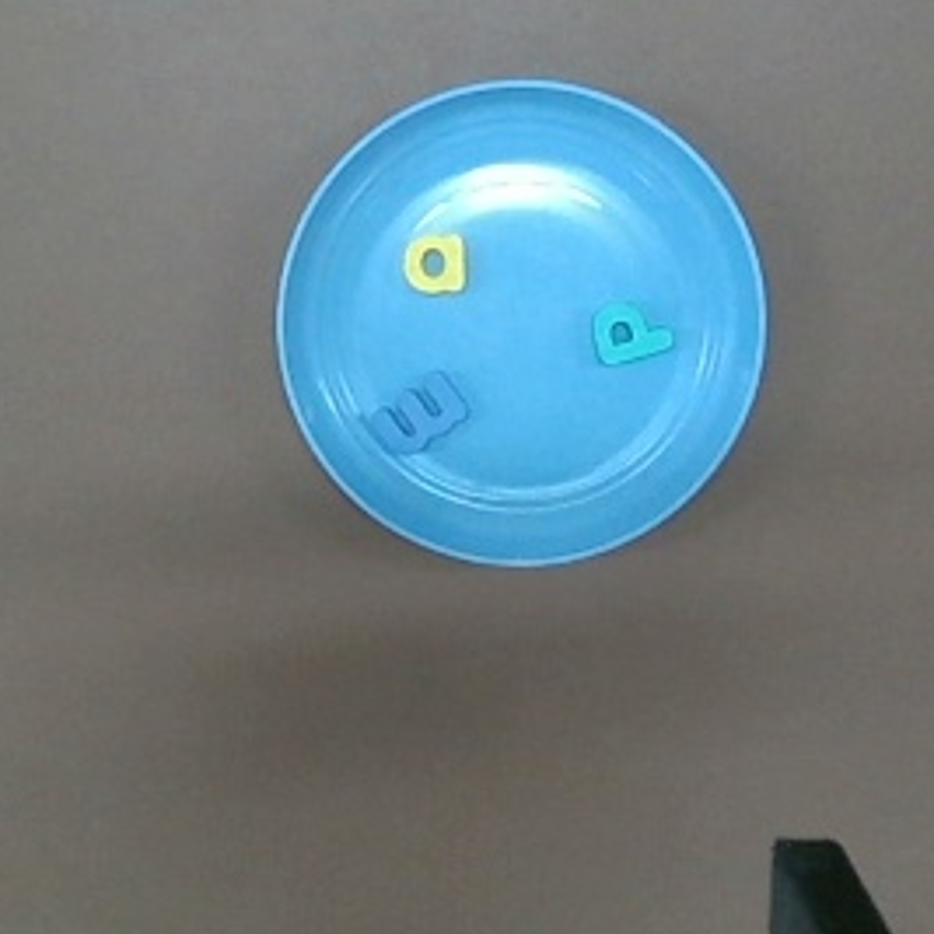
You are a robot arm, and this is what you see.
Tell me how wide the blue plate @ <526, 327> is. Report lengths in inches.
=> Approximately 8 inches.
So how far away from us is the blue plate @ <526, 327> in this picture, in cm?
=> Maybe 57 centimeters.
